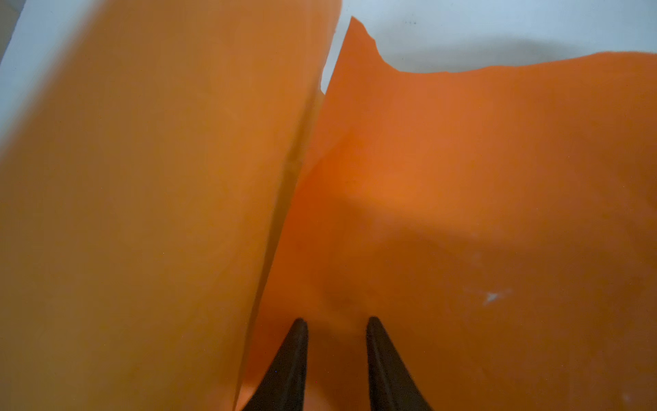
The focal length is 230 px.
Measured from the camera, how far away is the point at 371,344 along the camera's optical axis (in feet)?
0.250

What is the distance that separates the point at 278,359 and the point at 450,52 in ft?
0.683

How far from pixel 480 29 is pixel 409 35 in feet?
0.164

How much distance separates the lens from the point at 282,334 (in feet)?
0.270

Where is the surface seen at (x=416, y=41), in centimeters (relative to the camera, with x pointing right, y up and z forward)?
(6.3, 11.5, 17.8)

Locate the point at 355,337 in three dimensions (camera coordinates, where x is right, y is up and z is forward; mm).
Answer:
(10, -64, 115)

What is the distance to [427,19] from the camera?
0.585ft

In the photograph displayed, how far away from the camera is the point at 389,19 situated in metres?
0.185

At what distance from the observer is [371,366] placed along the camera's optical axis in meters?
0.067

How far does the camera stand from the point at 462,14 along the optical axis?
0.569 ft

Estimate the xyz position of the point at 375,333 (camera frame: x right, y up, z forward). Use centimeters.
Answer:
(1.7, -5.3, 9.7)

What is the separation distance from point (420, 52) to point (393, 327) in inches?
7.09

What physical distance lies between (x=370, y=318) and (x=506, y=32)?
205 millimetres

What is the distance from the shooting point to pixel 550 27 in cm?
15.9

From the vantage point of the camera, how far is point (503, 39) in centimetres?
16.5

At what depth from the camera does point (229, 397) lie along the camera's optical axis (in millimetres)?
128
